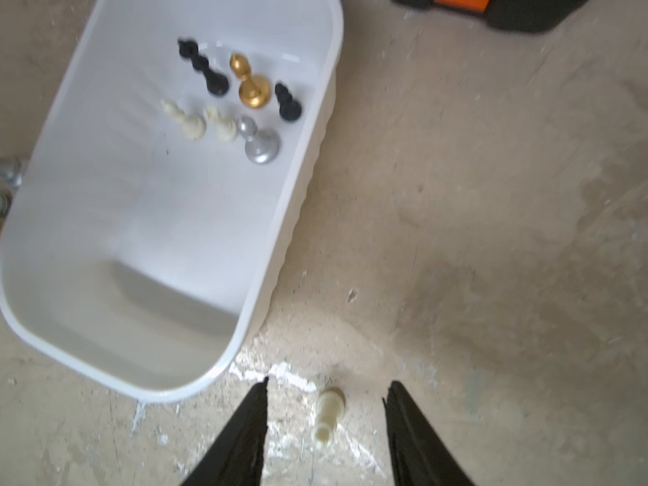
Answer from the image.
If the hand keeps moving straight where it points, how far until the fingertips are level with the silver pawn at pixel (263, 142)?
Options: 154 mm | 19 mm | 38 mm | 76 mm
154 mm

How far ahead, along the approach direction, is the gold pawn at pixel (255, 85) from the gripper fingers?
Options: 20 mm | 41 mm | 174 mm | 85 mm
174 mm

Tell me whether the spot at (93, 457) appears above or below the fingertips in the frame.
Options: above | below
below

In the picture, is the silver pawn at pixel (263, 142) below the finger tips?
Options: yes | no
no

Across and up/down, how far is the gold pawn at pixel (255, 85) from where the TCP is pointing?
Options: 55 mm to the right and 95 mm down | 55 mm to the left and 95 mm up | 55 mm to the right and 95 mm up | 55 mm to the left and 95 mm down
55 mm to the left and 95 mm up

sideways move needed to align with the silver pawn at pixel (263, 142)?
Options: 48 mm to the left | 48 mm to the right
48 mm to the left

